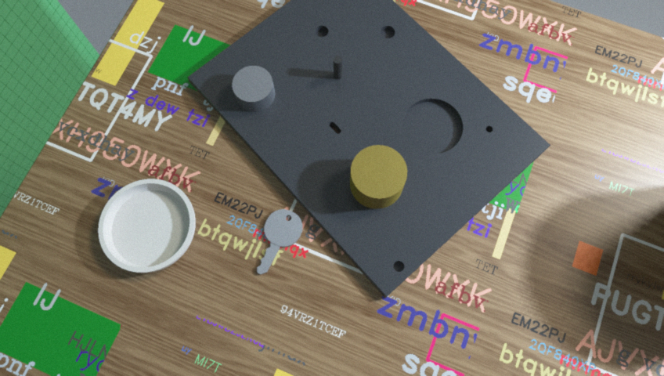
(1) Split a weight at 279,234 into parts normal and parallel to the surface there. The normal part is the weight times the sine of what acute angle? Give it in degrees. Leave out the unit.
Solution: 90
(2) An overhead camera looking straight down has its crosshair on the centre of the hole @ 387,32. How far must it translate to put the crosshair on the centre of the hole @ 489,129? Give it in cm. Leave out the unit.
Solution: 10.1
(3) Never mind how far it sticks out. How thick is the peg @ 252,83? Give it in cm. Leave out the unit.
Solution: 2.7
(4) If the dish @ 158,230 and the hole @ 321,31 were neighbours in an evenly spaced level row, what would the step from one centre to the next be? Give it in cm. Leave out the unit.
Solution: 18.2
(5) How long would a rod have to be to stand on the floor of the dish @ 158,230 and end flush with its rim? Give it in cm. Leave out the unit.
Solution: 0.8
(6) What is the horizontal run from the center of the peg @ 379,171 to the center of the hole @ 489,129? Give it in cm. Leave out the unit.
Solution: 8.7
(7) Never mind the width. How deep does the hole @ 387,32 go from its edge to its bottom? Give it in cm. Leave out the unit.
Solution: 0.5
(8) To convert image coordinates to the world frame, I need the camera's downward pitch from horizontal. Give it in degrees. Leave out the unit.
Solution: 72
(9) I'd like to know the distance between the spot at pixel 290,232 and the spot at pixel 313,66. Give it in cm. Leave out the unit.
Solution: 11.9
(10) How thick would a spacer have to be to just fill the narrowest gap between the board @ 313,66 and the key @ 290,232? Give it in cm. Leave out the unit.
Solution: 0.6
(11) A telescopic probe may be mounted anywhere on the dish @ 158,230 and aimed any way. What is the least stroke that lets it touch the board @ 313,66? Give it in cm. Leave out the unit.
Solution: 5.3
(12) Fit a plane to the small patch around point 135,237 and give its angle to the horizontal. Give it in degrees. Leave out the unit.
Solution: 0
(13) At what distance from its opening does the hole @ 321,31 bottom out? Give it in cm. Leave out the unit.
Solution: 0.5
